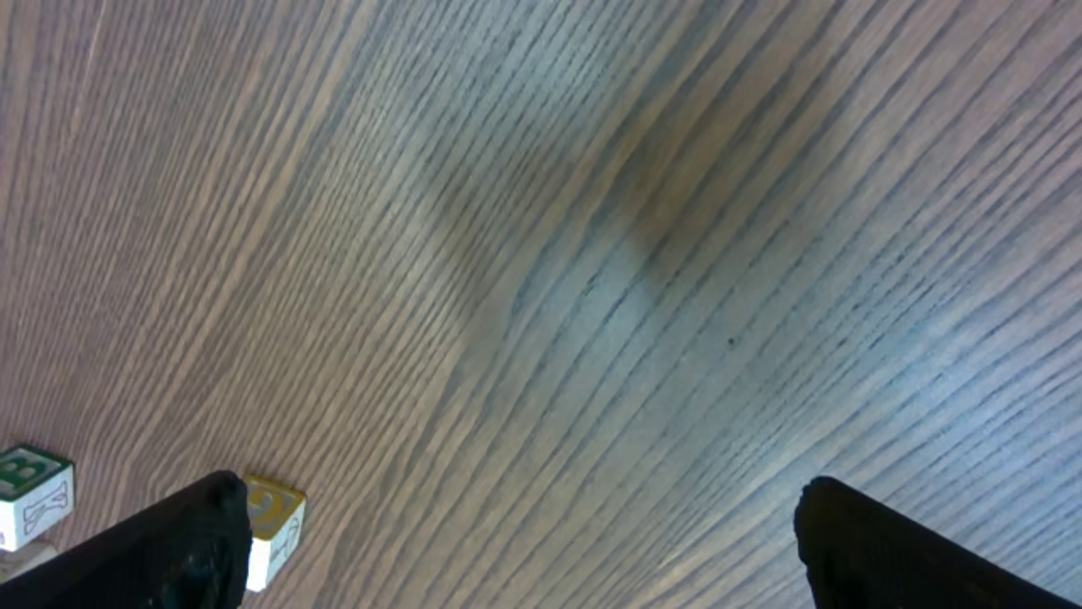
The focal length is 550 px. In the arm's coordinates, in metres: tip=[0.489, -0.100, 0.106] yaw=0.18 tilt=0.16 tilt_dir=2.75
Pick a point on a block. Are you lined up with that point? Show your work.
Block: at (36, 472)
Spot straight below the gripper: (578, 297)
Offset right in the image ≈ -0.254 m
Offset up in the image ≈ -0.098 m
Image right, in the arm's axes = (cos(yaw), sin(yaw)) = (cos(0.18), sin(0.18)) = (0.984, 0.179)
Image up, in the arm's axes = (-sin(yaw), cos(yaw)) = (-0.179, 0.984)
Move = offset right × image right + offset up × image up = -0.254 × (0.984, 0.179) + (-0.098) × (-0.179, 0.984) = (-0.232, -0.142) m
New position = tip + move = (0.489, -0.100) + (-0.232, -0.142) = (0.257, -0.242) m
Length of the move = √((-0.232)² + (-0.142)²) = 0.272 m
Lined up (within 0.02 m)? 0.272 ≥ 0.02, so no
